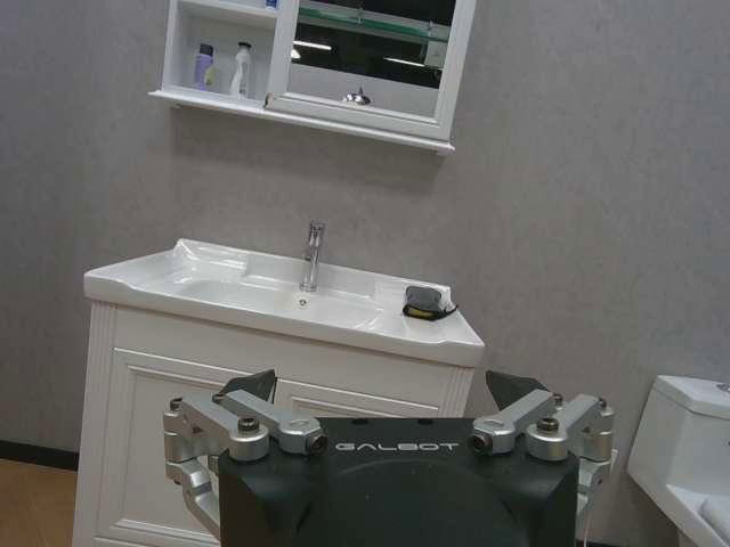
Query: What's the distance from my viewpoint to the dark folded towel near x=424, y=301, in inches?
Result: 42.1 in
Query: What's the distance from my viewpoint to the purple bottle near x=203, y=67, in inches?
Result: 44.1 in
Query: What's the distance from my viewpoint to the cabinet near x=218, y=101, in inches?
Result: 42.0 in
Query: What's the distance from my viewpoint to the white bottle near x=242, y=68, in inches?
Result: 43.8 in
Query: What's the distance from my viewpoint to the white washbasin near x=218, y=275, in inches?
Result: 44.8 in
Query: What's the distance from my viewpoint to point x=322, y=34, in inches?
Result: 41.6 in
